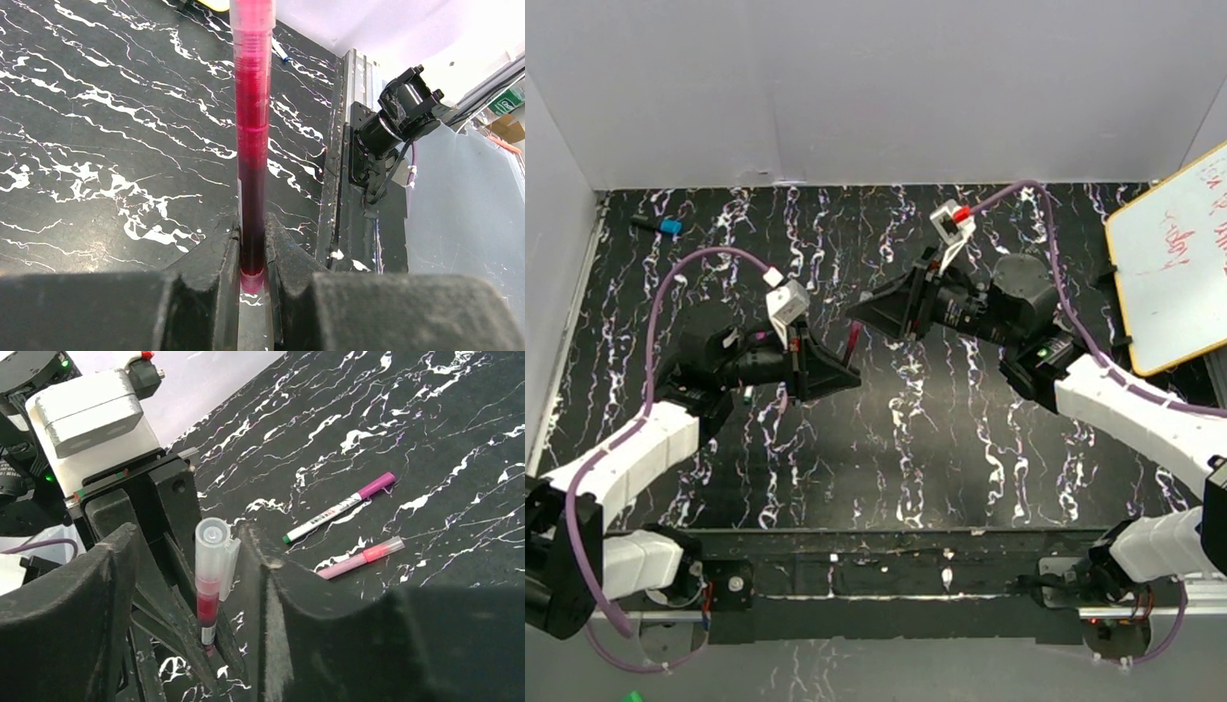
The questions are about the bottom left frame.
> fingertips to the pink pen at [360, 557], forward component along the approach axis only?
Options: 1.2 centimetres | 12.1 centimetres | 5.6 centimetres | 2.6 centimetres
12.1 centimetres
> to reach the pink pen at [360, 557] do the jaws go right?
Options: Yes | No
Yes
